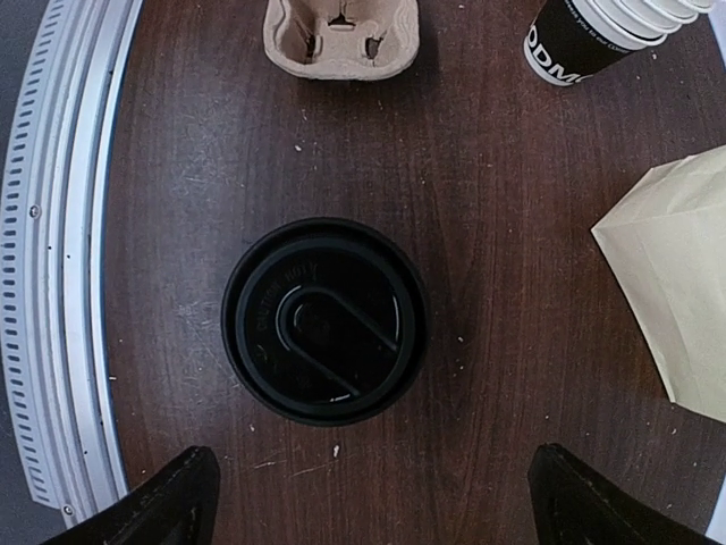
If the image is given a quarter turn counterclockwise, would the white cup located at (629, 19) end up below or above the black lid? above
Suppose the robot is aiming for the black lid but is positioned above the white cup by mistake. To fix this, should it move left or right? left
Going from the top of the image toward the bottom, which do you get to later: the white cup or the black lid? the black lid
